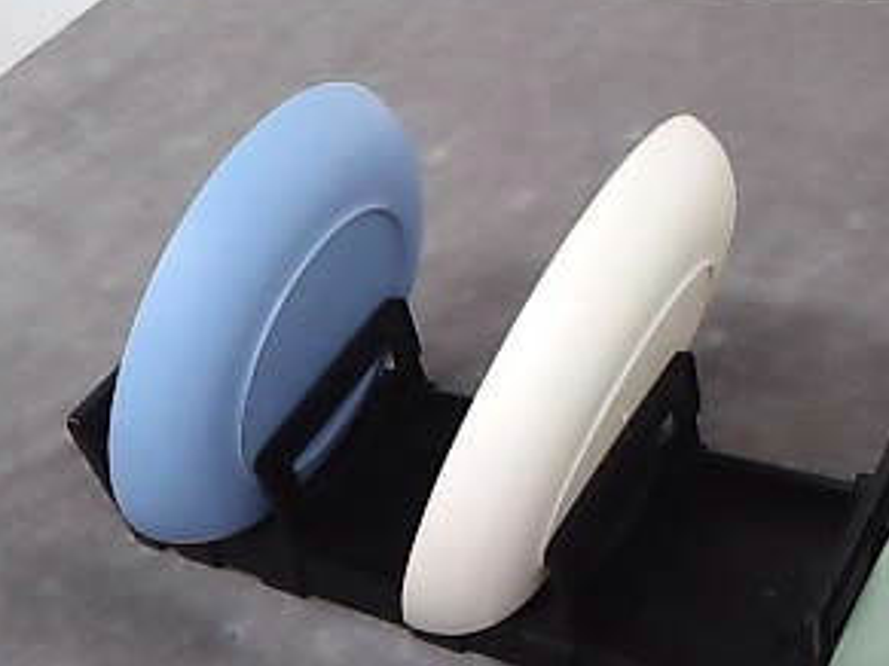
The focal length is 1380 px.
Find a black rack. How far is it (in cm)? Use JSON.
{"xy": [698, 597], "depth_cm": 51.9}
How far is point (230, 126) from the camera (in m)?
0.894
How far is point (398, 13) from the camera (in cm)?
94.8
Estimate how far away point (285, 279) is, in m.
0.496
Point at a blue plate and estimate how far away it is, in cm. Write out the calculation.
Position in the image: (297, 233)
Edge pixels: (126, 519), (387, 109)
Size in the image = √((387 - 126)² + (519 - 109)²) = 486 px
Real size ≈ 18.5 cm
Distance from the camera = focal length × real size / size in the image = 1380 × 18.5 / 486 = 52.5 cm
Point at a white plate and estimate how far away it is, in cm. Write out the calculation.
Position in the image: (618, 307)
Edge pixels: (416, 629), (719, 144)
Size in the image = √((719 - 416)² + (629 - 144)²) = 572 px
Real size ≈ 17.7 cm
Distance from the camera = focal length × real size / size in the image = 1380 × 17.7 / 572 = 42.7 cm
